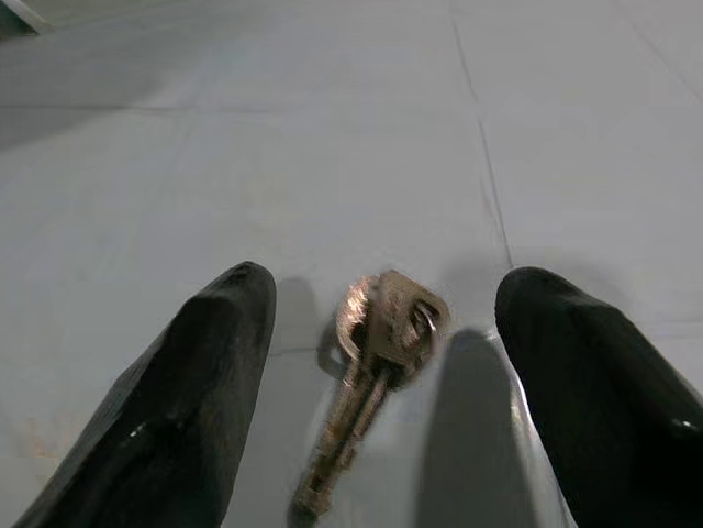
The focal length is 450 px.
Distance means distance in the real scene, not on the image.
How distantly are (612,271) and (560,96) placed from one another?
9.8cm

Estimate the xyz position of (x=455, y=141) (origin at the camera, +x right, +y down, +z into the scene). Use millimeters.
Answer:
(38, -43, 165)

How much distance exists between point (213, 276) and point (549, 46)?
0.200 metres

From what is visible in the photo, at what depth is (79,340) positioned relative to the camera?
11.1 cm

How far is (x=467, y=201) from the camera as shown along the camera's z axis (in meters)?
0.144

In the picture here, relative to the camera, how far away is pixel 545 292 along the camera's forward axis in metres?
0.086

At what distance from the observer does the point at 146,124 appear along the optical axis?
0.166 meters

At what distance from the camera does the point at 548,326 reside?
7.8cm

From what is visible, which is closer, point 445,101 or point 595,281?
point 595,281

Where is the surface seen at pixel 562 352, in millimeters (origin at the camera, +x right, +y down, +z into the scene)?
(35, 16, 74)

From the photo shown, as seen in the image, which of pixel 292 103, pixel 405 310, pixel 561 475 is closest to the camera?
pixel 561 475

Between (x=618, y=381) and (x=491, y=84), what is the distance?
16.4 centimetres

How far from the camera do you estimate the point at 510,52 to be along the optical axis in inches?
8.48

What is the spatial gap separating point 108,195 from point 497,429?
13.2 centimetres

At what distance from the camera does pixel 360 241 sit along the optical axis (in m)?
0.134

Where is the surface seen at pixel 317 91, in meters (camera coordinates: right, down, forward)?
(-0.015, -0.069, 0.185)

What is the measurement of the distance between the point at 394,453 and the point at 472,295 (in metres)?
0.047

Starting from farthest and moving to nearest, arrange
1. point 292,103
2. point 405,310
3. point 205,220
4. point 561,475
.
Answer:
point 292,103 > point 205,220 > point 405,310 > point 561,475

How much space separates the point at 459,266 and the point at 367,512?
68mm

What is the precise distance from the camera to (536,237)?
0.133 metres

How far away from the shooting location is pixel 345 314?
107mm

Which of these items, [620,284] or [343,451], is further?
[620,284]

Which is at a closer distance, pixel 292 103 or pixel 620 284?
pixel 620 284
